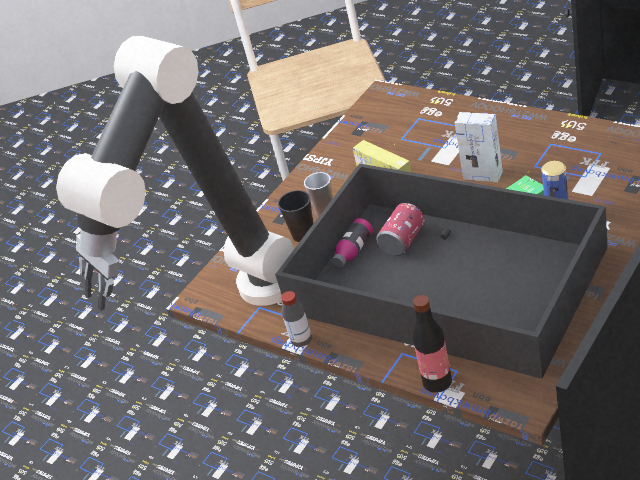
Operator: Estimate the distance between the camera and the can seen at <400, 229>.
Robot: 2.50 meters
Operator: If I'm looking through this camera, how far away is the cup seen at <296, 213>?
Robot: 2.58 meters
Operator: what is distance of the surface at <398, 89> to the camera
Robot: 3.06 meters
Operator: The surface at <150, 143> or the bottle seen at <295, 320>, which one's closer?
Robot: the bottle seen at <295, 320>
